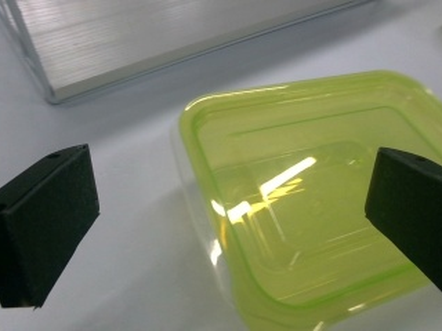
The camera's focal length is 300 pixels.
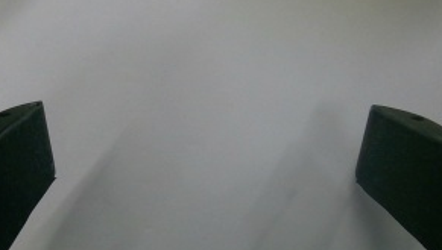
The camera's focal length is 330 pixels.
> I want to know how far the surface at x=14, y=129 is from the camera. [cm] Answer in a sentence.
It's 6.7 centimetres away.
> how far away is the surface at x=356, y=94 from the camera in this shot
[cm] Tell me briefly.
12.4 centimetres, roughly.
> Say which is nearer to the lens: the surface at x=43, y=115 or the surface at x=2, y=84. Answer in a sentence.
The surface at x=43, y=115 is in front.
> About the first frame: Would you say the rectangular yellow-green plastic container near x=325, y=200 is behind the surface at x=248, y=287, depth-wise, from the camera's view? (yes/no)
yes
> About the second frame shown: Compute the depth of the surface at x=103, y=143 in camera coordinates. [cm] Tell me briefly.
11.4 centimetres from the camera.
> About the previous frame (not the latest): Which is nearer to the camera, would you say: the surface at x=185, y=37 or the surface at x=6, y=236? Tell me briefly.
Closer: the surface at x=6, y=236
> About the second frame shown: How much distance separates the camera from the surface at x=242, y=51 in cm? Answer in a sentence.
It's about 13.1 centimetres away.
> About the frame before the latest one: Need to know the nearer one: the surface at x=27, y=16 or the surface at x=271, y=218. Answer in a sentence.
The surface at x=271, y=218 is in front.
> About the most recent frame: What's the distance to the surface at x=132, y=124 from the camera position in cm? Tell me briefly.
Roughly 11.7 centimetres from the viewpoint.
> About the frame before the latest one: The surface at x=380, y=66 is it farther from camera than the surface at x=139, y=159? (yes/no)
yes
